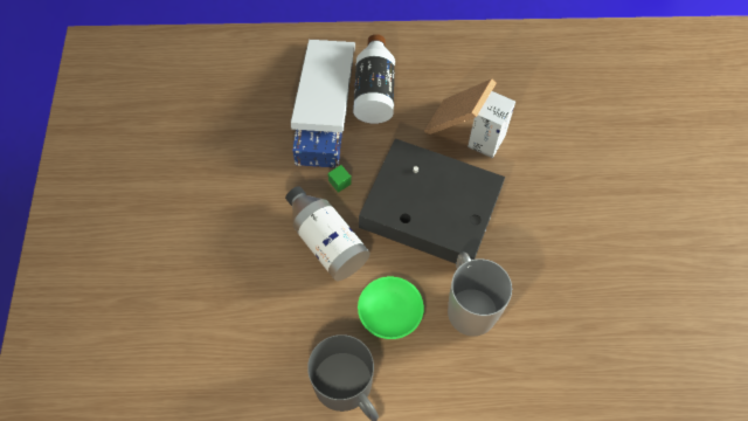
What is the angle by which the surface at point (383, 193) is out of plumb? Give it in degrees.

90°

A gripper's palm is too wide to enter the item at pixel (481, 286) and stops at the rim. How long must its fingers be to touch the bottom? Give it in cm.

10.1 cm

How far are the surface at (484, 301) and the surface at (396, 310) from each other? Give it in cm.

13.1 cm

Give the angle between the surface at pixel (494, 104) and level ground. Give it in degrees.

0°

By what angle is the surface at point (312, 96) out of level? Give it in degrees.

14°

